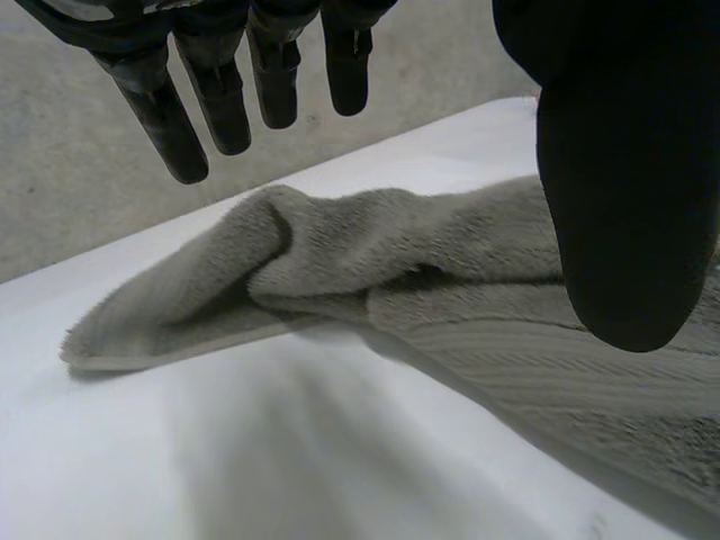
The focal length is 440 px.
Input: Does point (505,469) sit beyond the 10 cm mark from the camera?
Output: Yes
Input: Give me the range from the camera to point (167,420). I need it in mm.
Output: That's 253 mm.
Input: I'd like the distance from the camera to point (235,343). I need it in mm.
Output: The depth is 310 mm.
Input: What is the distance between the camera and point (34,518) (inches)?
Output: I'd say 8.2 in.
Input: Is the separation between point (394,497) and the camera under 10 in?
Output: Yes
